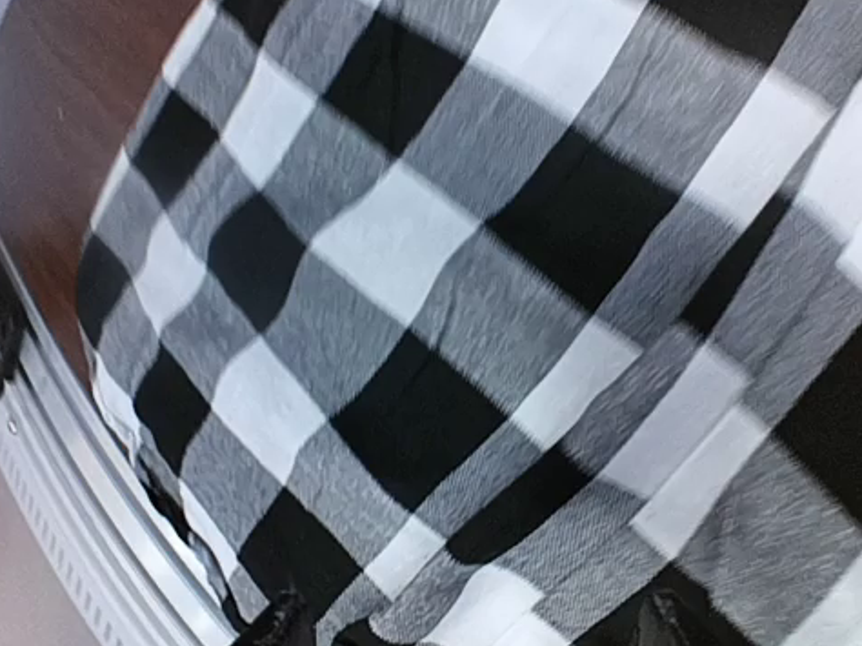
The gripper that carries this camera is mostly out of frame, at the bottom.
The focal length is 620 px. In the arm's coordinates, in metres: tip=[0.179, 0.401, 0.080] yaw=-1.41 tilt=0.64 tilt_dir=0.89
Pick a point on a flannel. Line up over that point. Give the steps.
Flannel: pixel (562, 244)
Where the gripper would land: (589, 521)
Gap right in the image ≈ -0.008 m
Gap up in the image ≈ 0.071 m
Image right, in the arm's axes = (cos(yaw), sin(yaw)) = (cos(-1.41), sin(-1.41)) = (0.160, -0.987)
Image up, in the arm's axes = (-sin(yaw), cos(yaw)) = (0.987, 0.160)
Move = gap right · image right + gap up · image up = -0.008 · (0.160, -0.987) + 0.071 · (0.987, 0.160) = (0.069, 0.019) m
Goal = tip + move = (0.179, 0.401) + (0.069, 0.019) = (0.248, 0.420) m
Length of the move = √(0.069² + 0.019²) = 0.072 m
Already lined up (within 0.02 m)? 0.072 ≥ 0.02, so no
